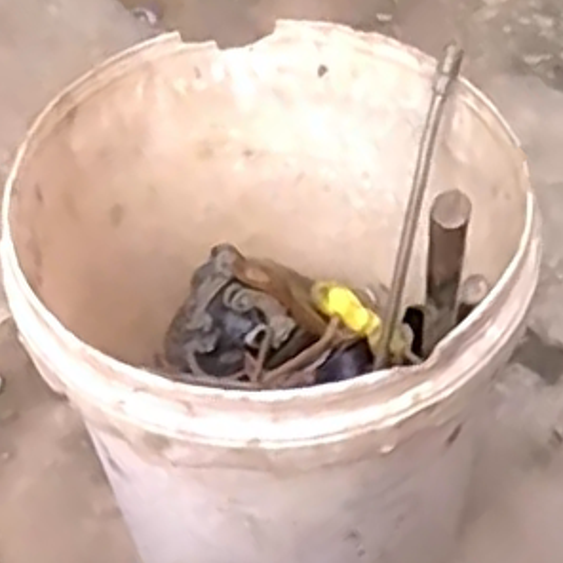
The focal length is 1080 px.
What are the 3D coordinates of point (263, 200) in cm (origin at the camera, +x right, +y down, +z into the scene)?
(-1.4, -6.2, 83.4)

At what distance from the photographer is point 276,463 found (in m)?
0.549

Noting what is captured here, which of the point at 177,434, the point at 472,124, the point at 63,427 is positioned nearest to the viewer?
the point at 177,434

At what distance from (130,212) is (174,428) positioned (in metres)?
0.276

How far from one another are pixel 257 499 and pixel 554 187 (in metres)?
0.646

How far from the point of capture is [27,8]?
1204 millimetres

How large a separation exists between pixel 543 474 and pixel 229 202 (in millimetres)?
346

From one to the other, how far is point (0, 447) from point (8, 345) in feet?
0.355

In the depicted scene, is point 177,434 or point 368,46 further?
point 368,46

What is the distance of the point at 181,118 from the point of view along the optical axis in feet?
2.476

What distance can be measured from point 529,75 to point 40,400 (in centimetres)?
66.5

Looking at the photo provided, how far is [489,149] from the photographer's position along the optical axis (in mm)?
675

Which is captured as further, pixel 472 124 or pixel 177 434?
pixel 472 124

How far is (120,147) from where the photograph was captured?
0.739 metres

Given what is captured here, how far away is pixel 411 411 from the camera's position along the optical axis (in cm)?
54.7

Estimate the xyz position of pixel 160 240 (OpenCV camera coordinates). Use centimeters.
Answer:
(-9.1, -3.0, 81.2)

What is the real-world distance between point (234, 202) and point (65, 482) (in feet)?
0.932

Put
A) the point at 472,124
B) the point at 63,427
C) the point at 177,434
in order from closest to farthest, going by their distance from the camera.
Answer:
the point at 177,434 < the point at 472,124 < the point at 63,427

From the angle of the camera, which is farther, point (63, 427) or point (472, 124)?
point (63, 427)

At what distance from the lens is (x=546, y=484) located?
0.890m

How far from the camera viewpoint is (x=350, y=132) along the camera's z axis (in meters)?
0.768

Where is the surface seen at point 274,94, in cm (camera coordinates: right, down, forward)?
(-0.5, -13.1, 76.2)

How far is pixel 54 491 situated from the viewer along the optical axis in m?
0.904
